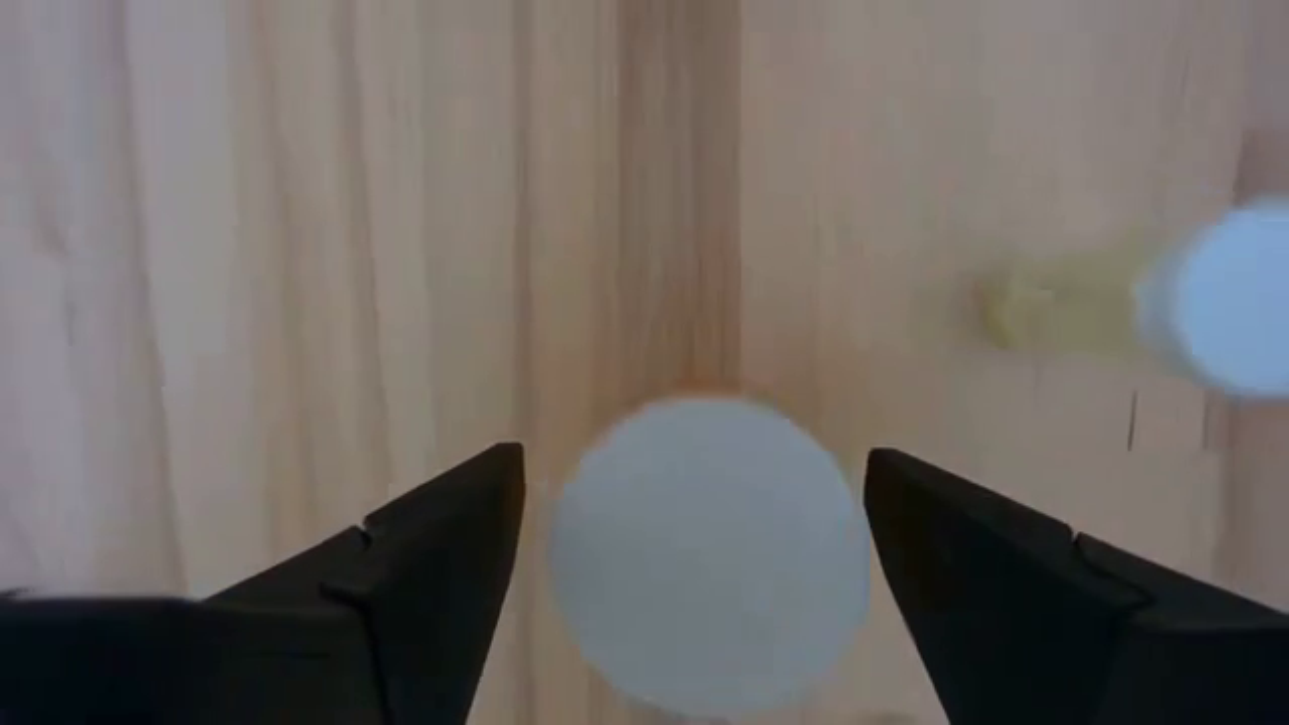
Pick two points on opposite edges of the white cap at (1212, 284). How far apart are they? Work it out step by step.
True size ≈ 2.0 cm
Edge pixels: (1212, 226), (1212, 385)
Apparent size = 385 - 226 = 159 px
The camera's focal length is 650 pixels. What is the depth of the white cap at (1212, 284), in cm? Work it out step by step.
Depth = focal length * true size / apparent size = 650 * 2.0 / 159 = 8.2 cm
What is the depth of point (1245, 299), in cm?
8.2
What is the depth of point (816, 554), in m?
0.08
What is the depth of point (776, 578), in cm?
8.2
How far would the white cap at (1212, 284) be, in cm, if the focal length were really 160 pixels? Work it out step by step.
Depth = focal length * true size / apparent size = 160 * 2.0 / 159 = 2.0 cm
